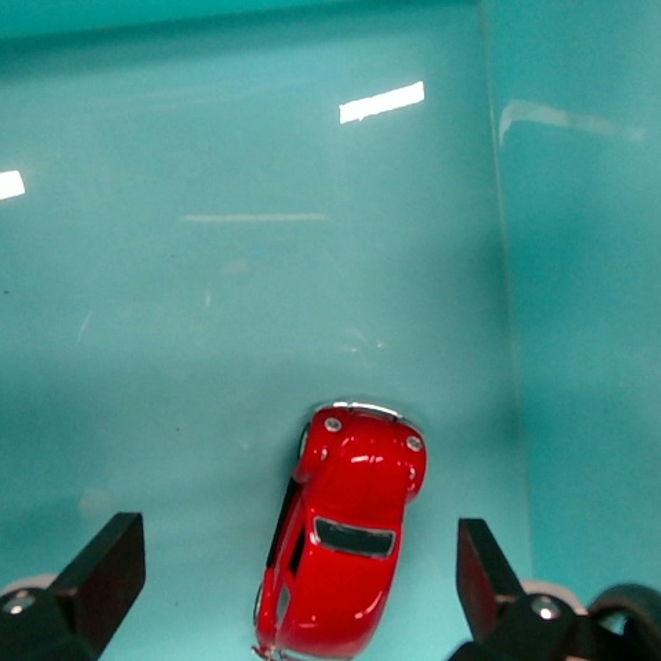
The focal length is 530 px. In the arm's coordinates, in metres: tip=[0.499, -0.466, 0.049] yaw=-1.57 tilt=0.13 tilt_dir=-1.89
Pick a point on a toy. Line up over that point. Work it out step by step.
Toy: at (346, 530)
Going straight down, the gripper lands at: (299, 485)
Error right in the picture: about 0.015 m
Error up in the picture: about -0.012 m
Picture right, in the arm's axes = (cos(yaw), sin(yaw)) = (cos(-1.57), sin(-1.57)) = (0.001, -1.000)
Picture up, in the arm's axes = (-sin(yaw), cos(yaw)) = (1.000, 0.001)
Move = error right * picture right + error up * picture up = 0.015 * (0.001, -1.000) + (-0.012) * (1.000, 0.001) = (-0.012, -0.015) m
New position = tip + move = (0.499, -0.466) + (-0.012, -0.015) = (0.487, -0.481) m
Distance to move = sqrt((-0.012)^2 + (-0.015)^2) = 0.019 m
Lined up before the move (within 0.02 m)? 0.019 < 0.02, so yes
